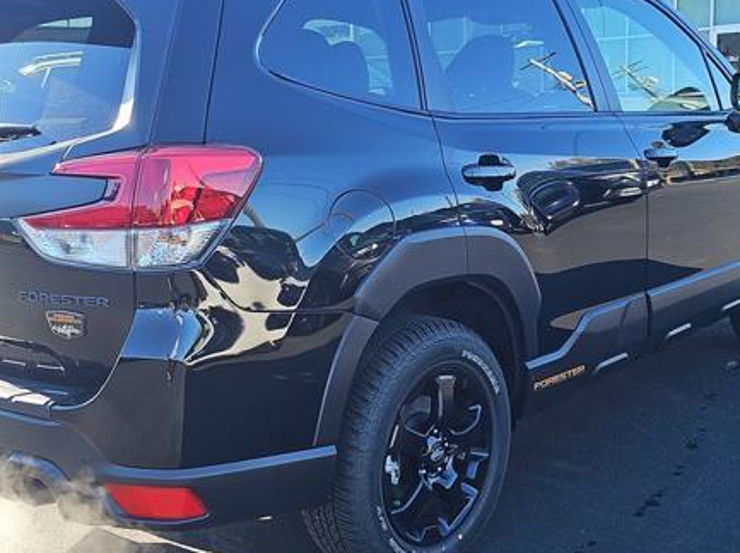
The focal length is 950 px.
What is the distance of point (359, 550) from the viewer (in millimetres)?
2801

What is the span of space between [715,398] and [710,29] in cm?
2058

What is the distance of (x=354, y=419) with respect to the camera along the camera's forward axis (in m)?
2.71

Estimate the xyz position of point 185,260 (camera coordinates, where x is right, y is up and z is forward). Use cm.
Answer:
(-44, 4, 228)

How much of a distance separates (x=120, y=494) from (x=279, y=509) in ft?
1.44

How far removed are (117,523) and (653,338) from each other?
247 cm

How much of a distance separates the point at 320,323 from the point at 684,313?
7.25ft

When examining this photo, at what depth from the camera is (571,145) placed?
11.2ft

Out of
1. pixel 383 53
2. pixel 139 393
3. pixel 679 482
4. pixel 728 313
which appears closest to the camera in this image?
pixel 139 393

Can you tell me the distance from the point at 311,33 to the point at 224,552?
175cm

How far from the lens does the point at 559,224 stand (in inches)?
131

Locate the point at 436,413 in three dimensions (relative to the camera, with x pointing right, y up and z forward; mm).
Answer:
(211, -437, 3049)

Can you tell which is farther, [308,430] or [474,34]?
[474,34]

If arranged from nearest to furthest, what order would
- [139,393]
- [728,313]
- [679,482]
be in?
[139,393]
[679,482]
[728,313]

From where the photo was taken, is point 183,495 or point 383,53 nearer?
point 183,495

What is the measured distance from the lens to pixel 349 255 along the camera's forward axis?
2.56 metres

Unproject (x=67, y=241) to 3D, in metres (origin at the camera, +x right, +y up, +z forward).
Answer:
(-0.74, 0.09, 2.31)

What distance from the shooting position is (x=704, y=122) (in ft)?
14.0

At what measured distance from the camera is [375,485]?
274 centimetres

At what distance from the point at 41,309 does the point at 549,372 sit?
1834 mm

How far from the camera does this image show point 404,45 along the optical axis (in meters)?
3.01

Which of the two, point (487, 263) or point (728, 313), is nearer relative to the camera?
point (487, 263)

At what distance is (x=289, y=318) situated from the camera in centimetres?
245
